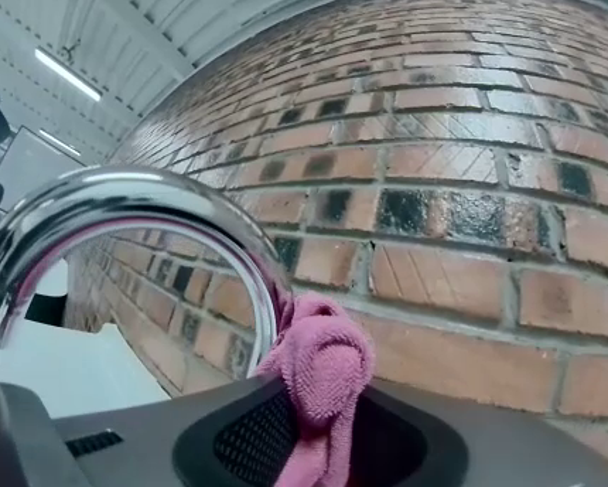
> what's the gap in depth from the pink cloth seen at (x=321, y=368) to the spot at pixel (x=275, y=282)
Around 2.1 cm deeper.
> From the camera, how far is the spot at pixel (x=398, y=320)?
It's about 15.1 cm away.
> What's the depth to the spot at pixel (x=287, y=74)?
44.8 cm from the camera.
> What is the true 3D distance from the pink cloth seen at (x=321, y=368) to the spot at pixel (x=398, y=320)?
Looks like 9.6 cm.
